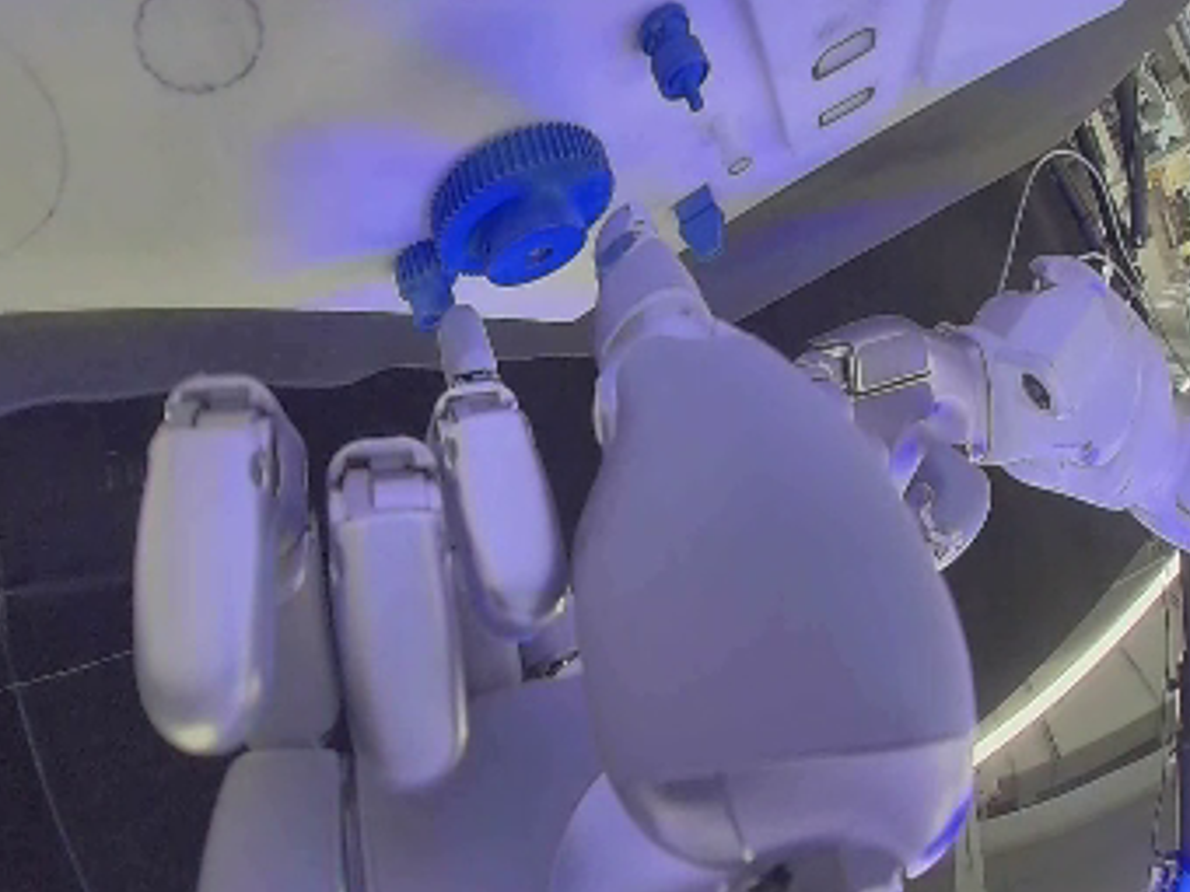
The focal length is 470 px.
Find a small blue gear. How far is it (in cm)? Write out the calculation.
Pixel: (519, 204)
Edge pixels: (436, 234), (609, 177)
Size in pixels = √((609 - 436)² + (234 - 177)²) = 182 px
Actual size ≈ 5.6 cm
Distance from the camera = focal length × actual size / size in pixels = 470 × 5.6 / 182 = 14.5 cm
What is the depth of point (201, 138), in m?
0.074
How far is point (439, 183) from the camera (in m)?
0.132
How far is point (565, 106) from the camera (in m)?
0.125
